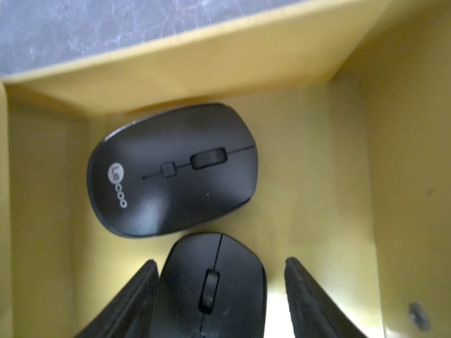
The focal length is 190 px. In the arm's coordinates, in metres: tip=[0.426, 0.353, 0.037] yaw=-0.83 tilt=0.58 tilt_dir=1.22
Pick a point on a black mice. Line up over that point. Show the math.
Black mice: pixel (173, 168)
Going straight down, the gripper lands at: (218, 272)
Offset right in the image ≈ -0.022 m
Offset up in the image ≈ 0.049 m
Image right, in the arm's axes = (cos(yaw), sin(yaw)) = (cos(-0.83), sin(-0.83)) = (0.675, -0.738)
Image up, in the arm's axes = (-sin(yaw), cos(yaw)) = (0.738, 0.675)
Move = offset right * image right + offset up * image up = -0.022 * (0.675, -0.738) + 0.049 * (0.738, 0.675) = (0.021, 0.049) m
Target = tip + move = (0.426, 0.353) + (0.021, 0.049) = (0.447, 0.402) m
Length of the move = sqrt(0.021^2 + 0.049^2) = 0.053 m
Lined up to begin with (within 0.02 m)? 0.053 >= 0.02, so no
